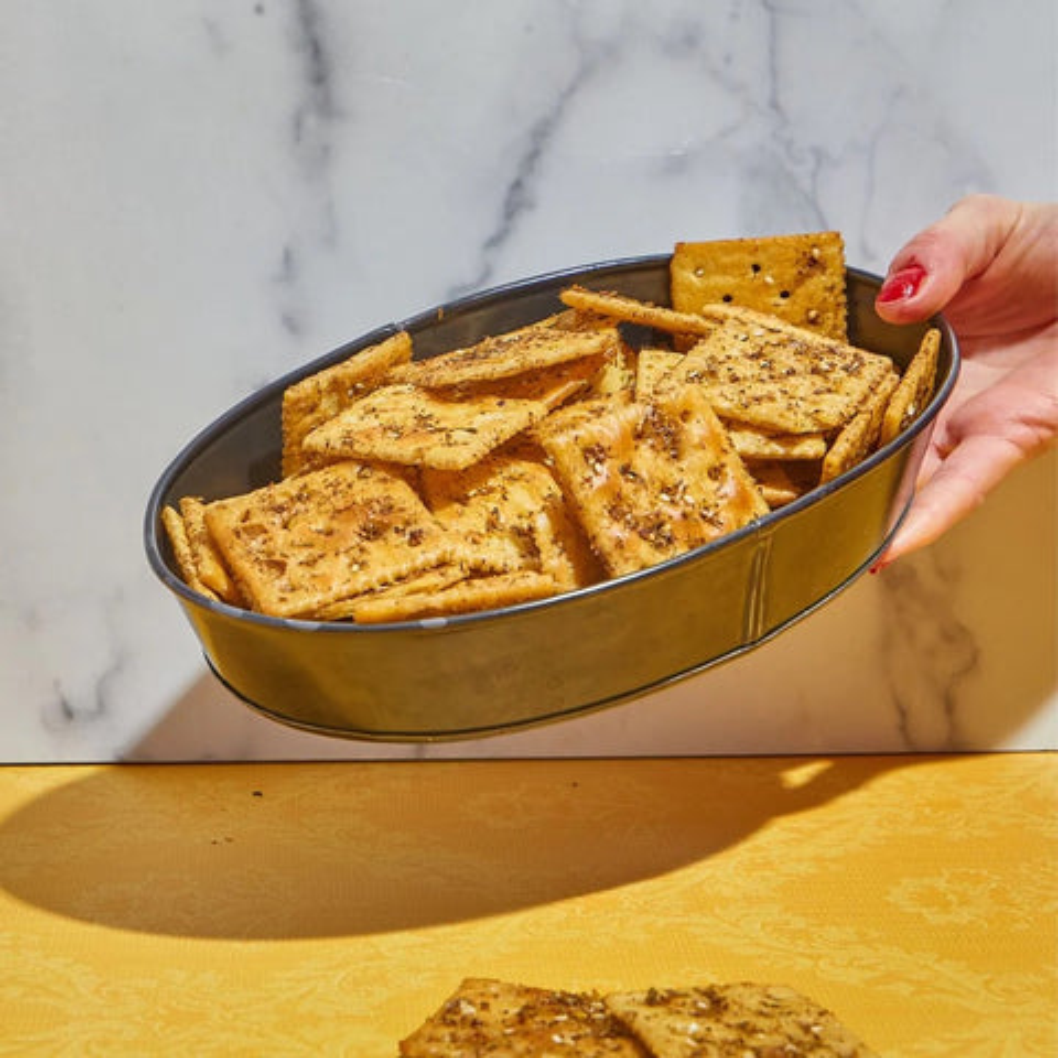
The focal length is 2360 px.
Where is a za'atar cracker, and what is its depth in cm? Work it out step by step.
Pixel: (424, 426)
Edge pixels: (305, 439), (547, 411)
Apparent span = sqrt((547 - 305)**2 + (439 - 411)**2) = 244 px
Actual span ~ 6.9 cm
Distance = focal length * actual span / apparent span = 2360 * 6.9 / 244 = 66.7 cm
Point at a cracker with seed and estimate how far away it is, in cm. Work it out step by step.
Pixel: (325, 536)
Edge pixels: (221, 549), (439, 525)
Apparent span = sqrt((439 - 221)**2 + (549 - 525)**2) = 219 px
Actual span ~ 6.0 cm
Distance = focal length * actual span / apparent span = 2360 * 6.0 / 219 = 64.7 cm
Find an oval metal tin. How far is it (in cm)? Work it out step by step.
Pixel: (563, 624)
Edge pixels: (199, 631), (907, 492)
Apparent span = sqrt((907 - 199)**2 + (631 - 492)**2) = 722 px
Actual span ~ 19.0 cm
Distance = focal length * actual span / apparent span = 2360 * 19.0 / 722 = 62.1 cm
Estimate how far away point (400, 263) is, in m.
0.807
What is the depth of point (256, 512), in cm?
66.0
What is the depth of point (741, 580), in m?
0.623
